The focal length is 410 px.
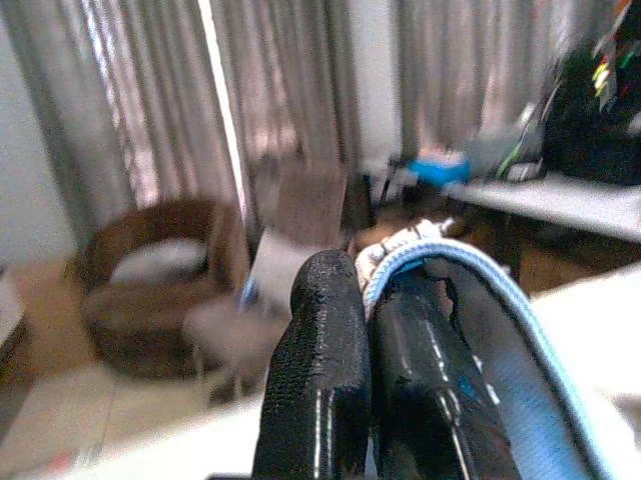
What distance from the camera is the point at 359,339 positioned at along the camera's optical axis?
6.5 cm

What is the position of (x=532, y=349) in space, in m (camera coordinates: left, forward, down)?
(-0.043, 0.083, 0.022)

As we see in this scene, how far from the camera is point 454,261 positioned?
0.088 metres

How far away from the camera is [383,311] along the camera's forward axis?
0.075 m

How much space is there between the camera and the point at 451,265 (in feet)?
0.293

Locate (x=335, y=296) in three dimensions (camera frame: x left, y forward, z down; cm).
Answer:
(-0.2, 7.3, 1.0)

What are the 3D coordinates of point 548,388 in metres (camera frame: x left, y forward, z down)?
(-0.045, 0.082, 0.030)

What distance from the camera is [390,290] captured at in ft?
0.265

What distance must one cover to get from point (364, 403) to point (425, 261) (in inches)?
1.39

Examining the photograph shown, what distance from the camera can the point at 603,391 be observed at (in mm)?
559

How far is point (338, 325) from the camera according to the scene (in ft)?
0.217

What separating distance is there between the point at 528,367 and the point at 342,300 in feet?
0.143

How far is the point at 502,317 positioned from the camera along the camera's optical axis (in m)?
0.089

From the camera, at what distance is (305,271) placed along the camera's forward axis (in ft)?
0.279
